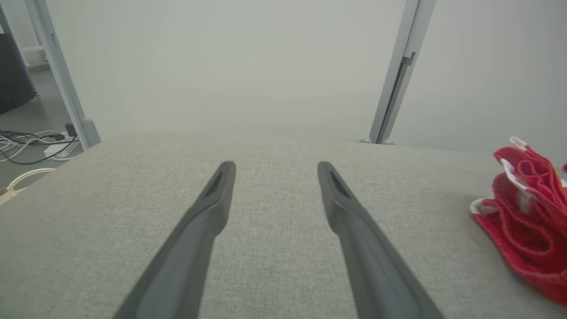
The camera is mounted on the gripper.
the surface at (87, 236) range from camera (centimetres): 20.2
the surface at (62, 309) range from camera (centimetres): 14.7
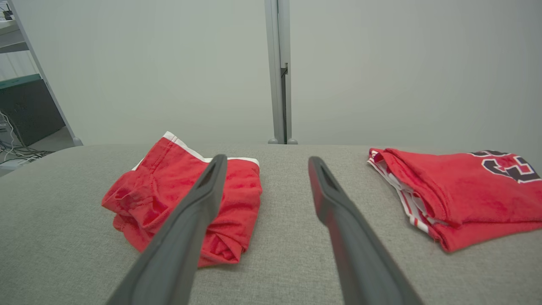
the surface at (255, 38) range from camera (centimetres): 63.7
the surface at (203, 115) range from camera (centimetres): 79.9
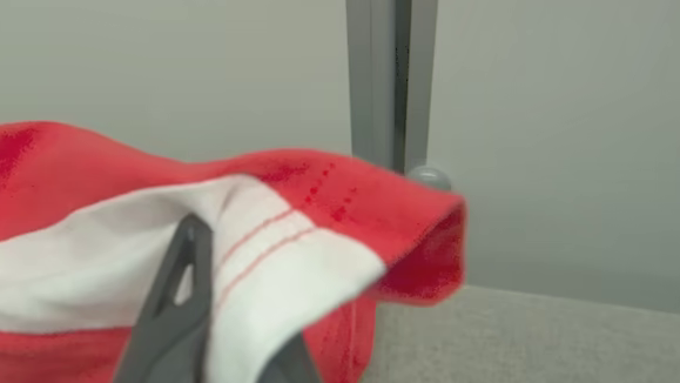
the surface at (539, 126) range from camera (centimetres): 49.2
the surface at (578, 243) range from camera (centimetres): 55.1
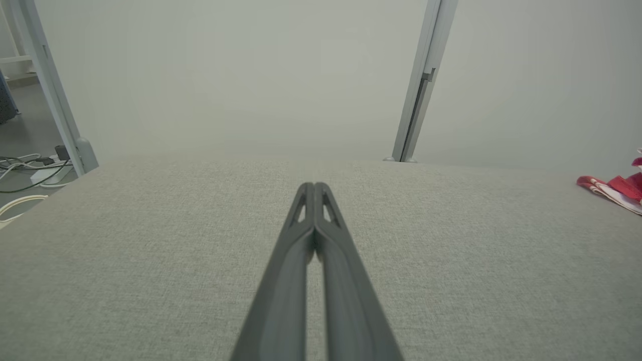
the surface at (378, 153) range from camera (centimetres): 77.5
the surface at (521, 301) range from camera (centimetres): 20.8
